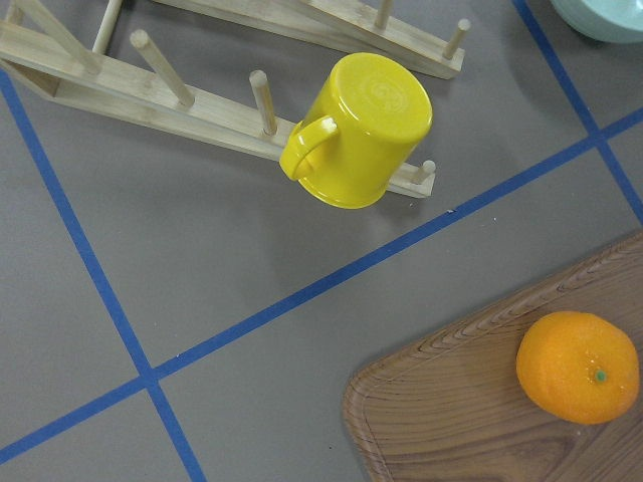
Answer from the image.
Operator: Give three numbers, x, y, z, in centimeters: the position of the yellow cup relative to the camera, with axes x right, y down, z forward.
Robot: 2.6, -7.0, 25.7
